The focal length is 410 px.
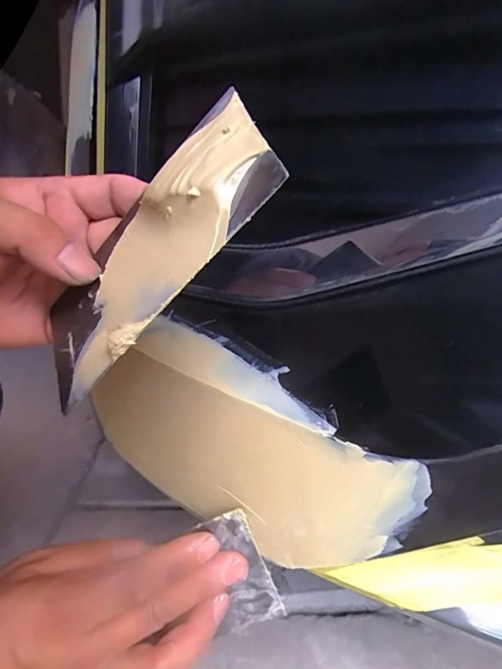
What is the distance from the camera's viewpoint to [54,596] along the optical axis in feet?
0.644

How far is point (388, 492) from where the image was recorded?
176mm

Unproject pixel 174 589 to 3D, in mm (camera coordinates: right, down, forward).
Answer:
(-40, 132, 210)

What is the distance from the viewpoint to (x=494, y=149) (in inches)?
7.85

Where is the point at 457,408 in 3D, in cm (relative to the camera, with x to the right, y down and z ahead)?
(8.6, 3.1, 17.0)

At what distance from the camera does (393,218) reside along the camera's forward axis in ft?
0.736

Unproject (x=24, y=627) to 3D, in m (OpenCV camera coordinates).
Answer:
(-0.106, 0.137, 0.189)

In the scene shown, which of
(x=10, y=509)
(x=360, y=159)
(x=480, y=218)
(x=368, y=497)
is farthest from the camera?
(x=10, y=509)

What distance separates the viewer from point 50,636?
18.8 cm

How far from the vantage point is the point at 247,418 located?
21.3 centimetres

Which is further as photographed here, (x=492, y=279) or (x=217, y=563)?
(x=217, y=563)

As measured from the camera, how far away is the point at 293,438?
197mm

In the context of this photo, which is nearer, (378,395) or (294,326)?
(378,395)

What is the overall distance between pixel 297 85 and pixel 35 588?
30.6 centimetres

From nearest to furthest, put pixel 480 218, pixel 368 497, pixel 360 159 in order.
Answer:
1. pixel 368 497
2. pixel 480 218
3. pixel 360 159

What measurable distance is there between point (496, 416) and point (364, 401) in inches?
2.08

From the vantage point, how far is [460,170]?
210mm

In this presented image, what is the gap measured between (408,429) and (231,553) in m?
0.125

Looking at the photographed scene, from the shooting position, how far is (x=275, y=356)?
8.90 inches

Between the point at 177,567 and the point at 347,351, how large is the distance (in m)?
0.142

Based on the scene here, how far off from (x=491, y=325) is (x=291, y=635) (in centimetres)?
54.5

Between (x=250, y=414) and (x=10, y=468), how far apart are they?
0.809m

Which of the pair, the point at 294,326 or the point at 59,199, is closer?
the point at 59,199
